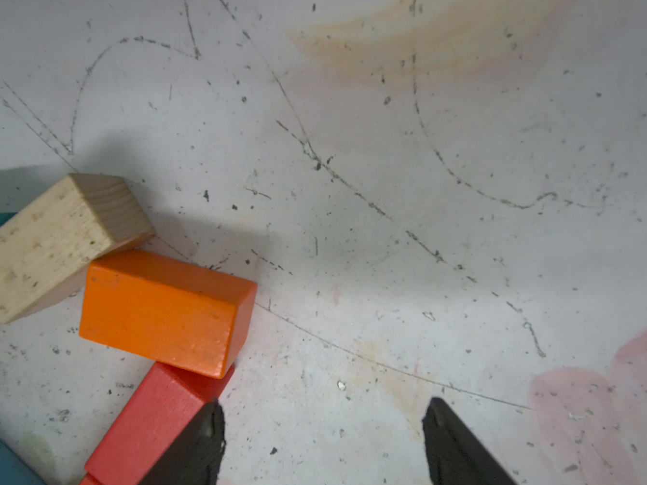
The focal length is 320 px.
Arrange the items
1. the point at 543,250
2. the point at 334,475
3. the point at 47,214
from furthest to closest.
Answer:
1. the point at 334,475
2. the point at 543,250
3. the point at 47,214

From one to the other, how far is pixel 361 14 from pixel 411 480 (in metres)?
0.199

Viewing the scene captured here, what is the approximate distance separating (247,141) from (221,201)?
0.028 metres

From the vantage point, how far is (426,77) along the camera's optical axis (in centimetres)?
13.5

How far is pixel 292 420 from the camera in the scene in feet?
0.522

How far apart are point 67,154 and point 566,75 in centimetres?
21.9

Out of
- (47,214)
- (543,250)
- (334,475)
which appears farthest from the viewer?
(334,475)

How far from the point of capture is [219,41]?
5.39 inches

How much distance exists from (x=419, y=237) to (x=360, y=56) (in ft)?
0.250

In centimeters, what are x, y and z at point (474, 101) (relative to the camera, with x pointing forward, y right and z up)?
(13.5, 6.3, 5.5)

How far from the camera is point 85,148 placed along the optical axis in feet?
0.480

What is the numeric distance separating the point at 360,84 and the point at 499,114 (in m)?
0.059

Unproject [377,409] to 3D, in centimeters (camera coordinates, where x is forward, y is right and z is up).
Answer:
(15.6, 2.5, -7.4)

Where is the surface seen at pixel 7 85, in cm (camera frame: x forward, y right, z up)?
(14.4, -14.4, 6.7)

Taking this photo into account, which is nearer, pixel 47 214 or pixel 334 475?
pixel 47 214

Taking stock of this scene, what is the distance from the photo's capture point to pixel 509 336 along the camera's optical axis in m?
0.148

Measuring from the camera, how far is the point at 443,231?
143mm

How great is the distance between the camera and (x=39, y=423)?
0.550ft

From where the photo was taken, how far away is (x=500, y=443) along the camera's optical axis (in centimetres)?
15.5

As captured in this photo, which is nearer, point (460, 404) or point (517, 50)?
point (517, 50)

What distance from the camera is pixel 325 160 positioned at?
0.464ft

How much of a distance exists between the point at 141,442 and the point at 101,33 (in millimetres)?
163
